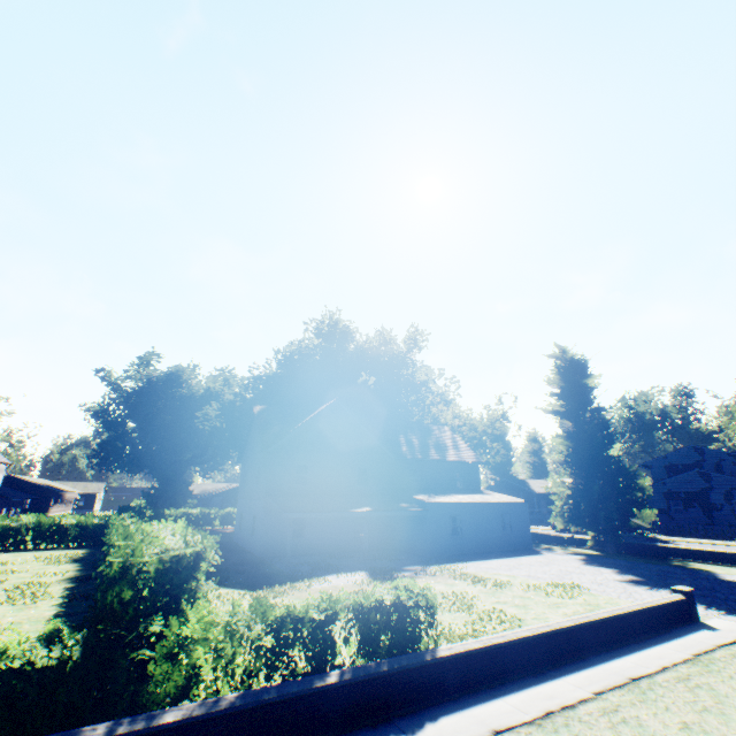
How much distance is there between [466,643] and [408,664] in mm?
1555

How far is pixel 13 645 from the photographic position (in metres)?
5.18

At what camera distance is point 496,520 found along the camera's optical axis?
2816cm

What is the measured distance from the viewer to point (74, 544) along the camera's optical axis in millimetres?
29000

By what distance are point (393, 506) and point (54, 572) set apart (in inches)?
749

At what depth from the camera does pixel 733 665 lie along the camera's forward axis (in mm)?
8523

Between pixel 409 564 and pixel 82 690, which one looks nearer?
pixel 82 690

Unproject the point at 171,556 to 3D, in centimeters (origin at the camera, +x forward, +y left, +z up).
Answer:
(768, 409, -392)

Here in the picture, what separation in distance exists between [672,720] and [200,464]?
73.7m

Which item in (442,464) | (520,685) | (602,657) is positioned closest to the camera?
(520,685)

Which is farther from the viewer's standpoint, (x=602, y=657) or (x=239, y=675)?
(x=602, y=657)

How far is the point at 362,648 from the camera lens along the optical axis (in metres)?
7.31

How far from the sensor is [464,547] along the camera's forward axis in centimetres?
2606

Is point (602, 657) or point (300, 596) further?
point (300, 596)

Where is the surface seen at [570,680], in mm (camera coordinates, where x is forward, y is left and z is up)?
(7828, -4318, -6642)

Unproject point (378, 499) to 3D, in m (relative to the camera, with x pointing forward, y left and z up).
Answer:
(27.08, -0.80, -9.69)

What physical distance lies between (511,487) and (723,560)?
40.4 m

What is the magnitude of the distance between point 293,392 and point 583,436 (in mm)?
29589

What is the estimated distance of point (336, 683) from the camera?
20.8 feet

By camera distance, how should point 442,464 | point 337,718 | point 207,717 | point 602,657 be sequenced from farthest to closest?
point 442,464 > point 602,657 > point 337,718 > point 207,717

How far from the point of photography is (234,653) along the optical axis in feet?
21.5

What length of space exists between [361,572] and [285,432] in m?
12.8

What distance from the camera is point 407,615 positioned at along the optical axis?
8.07 metres
